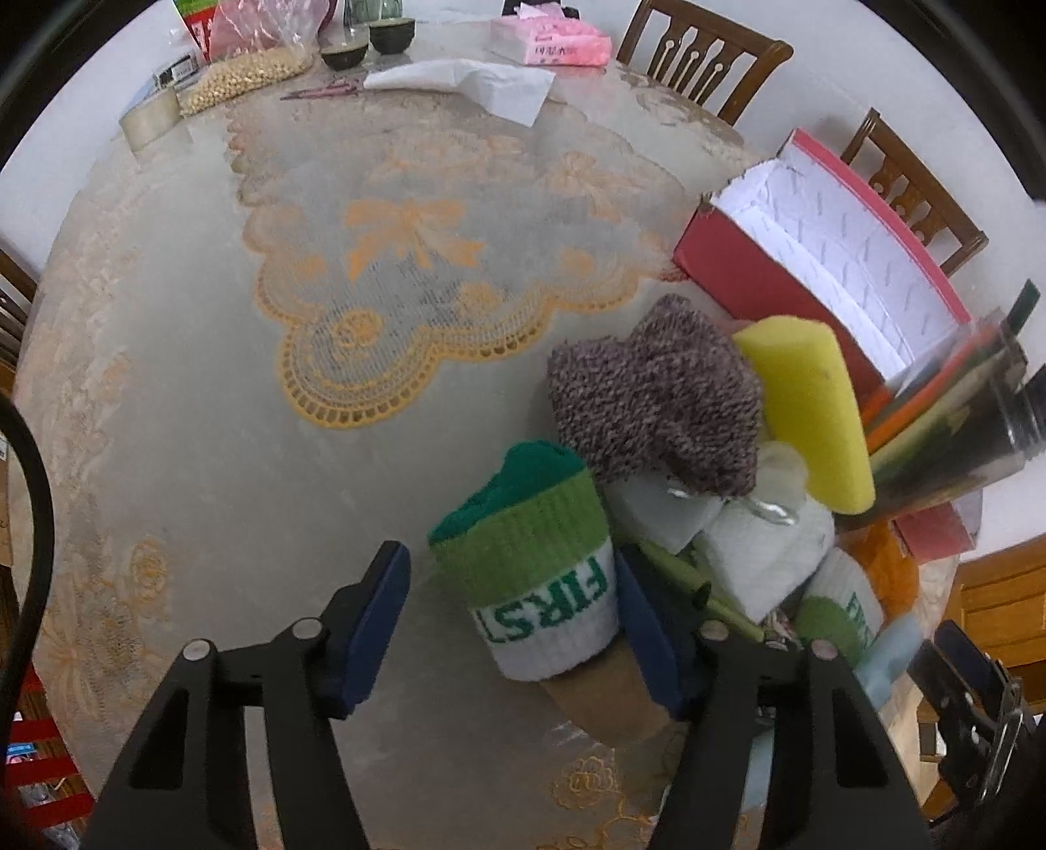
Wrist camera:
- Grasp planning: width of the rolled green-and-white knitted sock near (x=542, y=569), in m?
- Around 0.044 m
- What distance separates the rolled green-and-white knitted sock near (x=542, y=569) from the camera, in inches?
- Around 3.7 in
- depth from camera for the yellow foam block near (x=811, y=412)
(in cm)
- Around 9.7 cm
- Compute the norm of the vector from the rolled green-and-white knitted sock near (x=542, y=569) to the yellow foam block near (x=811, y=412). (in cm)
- Around 9.4 cm
